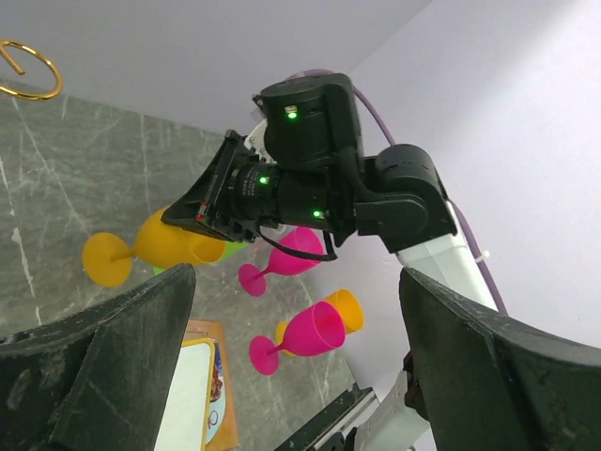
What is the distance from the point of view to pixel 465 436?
0.314 feet

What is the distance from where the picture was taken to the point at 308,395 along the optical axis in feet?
2.401

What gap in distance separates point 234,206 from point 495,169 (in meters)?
0.608

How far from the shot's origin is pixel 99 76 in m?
0.653

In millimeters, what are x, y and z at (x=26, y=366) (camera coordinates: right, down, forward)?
(-47, 24, 63)

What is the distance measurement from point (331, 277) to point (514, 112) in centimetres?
54.6

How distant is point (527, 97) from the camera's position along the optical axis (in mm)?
709

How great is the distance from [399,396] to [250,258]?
17.39 inches

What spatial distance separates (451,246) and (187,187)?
604 millimetres

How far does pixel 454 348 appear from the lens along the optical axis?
10.0cm

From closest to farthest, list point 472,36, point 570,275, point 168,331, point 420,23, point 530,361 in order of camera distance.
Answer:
point 530,361 → point 168,331 → point 570,275 → point 472,36 → point 420,23

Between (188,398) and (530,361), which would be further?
(188,398)

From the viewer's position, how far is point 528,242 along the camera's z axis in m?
0.710

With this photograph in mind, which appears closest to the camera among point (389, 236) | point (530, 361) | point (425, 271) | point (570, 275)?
point (530, 361)

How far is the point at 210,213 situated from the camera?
34.2 cm

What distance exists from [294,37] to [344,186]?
572 millimetres

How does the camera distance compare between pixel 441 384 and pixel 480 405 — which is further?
pixel 441 384

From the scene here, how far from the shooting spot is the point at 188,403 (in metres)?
0.435

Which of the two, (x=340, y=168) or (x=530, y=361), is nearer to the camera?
(x=530, y=361)

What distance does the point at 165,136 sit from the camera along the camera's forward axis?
0.801m

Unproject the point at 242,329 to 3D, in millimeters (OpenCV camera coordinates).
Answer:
(-107, 190, 689)

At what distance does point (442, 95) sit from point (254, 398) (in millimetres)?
720

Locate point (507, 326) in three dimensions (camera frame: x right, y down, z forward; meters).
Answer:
(0.051, 0.024, 0.089)
